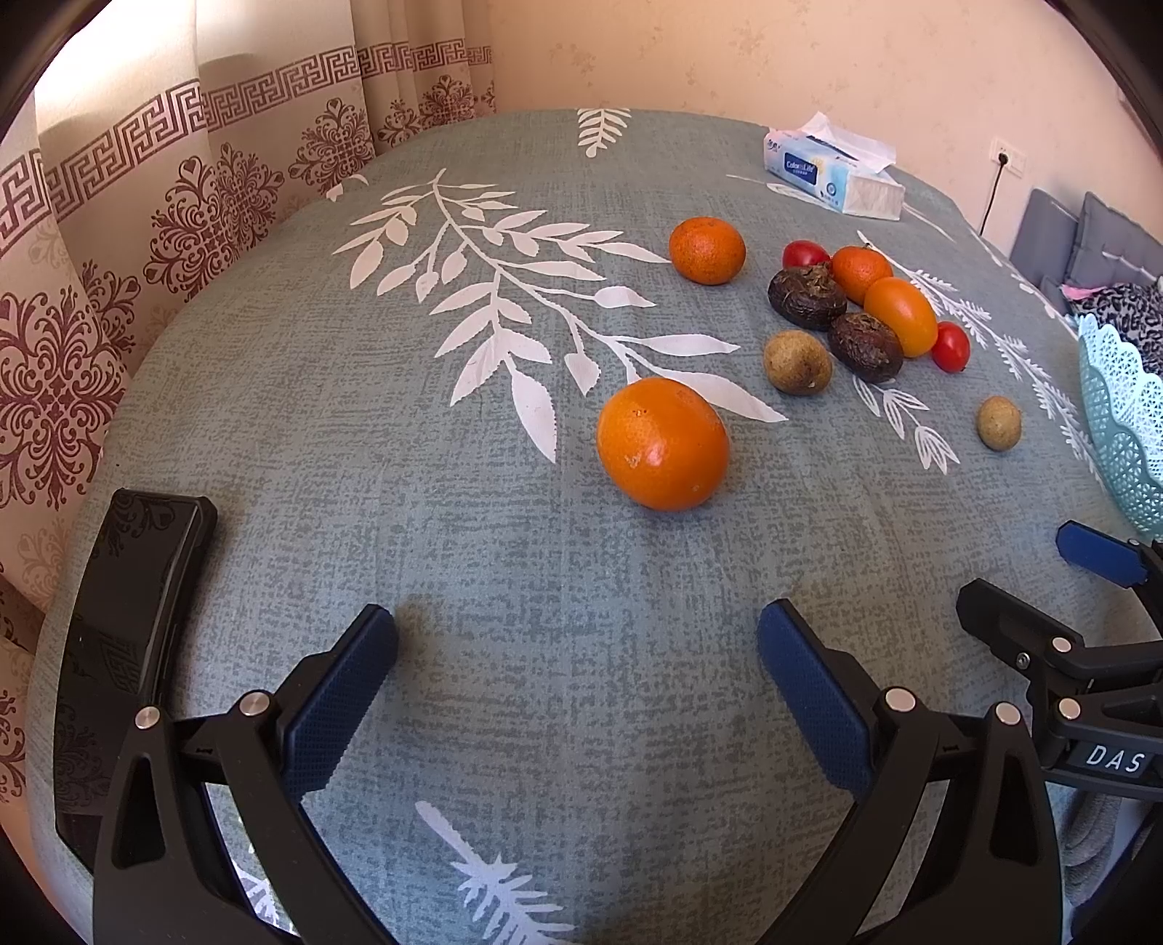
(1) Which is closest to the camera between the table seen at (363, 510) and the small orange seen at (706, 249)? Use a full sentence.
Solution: Comparing the table with the small orange seen at (706, 249), the nearer to the camera is the table.
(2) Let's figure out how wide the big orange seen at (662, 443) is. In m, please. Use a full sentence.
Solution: From the image, the width of the big orange seen at (662, 443) is estimated at 0.039 m.
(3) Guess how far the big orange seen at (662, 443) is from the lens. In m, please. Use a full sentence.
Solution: Relative to the camera, the big orange seen at (662, 443) sits at a depth of 0.113 m.
